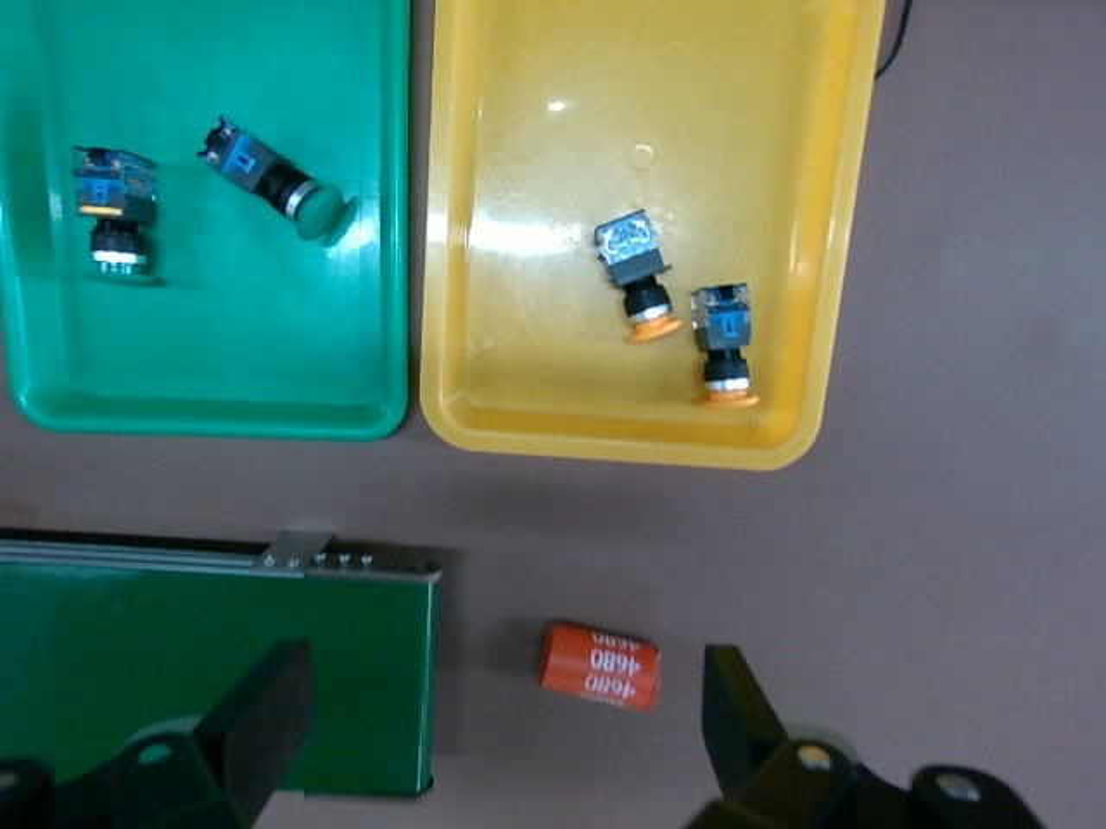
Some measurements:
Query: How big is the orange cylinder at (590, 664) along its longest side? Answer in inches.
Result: About 3.2 inches, I think.
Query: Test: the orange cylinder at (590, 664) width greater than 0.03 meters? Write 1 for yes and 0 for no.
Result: 1
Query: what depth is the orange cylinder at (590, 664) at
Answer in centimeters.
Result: About 46.0 centimeters from the camera.
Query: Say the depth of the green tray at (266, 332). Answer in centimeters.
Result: That's 44.7 centimeters.
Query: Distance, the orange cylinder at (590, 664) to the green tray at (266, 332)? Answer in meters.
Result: My estimate is 0.315 meters.
